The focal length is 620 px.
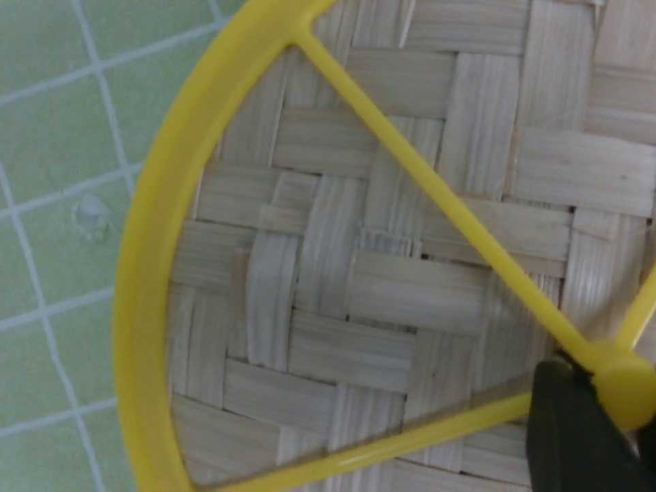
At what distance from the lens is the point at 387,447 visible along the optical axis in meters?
0.132

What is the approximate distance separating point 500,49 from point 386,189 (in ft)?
0.125

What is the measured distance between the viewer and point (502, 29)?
0.427ft

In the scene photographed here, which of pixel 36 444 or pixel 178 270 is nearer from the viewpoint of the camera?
pixel 178 270

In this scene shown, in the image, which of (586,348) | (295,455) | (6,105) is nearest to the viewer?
(586,348)

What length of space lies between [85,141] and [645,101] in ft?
0.627

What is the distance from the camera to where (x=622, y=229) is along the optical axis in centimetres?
12.4

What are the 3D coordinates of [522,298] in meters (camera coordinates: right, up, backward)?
(0.039, -0.011, -0.123)

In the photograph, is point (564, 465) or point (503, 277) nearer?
point (564, 465)

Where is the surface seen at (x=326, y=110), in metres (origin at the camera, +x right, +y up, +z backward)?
(0.000, 0.030, -0.138)

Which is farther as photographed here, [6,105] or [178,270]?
[6,105]

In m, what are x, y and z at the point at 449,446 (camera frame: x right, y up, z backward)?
(0.026, -0.043, -0.130)

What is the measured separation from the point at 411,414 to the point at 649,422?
47 millimetres

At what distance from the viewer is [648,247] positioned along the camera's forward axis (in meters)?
0.123

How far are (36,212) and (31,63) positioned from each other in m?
0.055

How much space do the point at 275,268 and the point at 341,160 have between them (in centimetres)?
2.8

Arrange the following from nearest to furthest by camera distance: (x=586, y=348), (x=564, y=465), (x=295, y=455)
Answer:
(x=564, y=465) → (x=586, y=348) → (x=295, y=455)

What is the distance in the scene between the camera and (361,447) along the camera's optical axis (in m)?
0.134

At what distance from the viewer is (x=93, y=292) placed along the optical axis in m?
0.239

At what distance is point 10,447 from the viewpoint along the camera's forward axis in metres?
0.248

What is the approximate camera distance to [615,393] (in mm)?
107

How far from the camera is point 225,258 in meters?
0.143

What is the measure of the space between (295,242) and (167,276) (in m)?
0.033
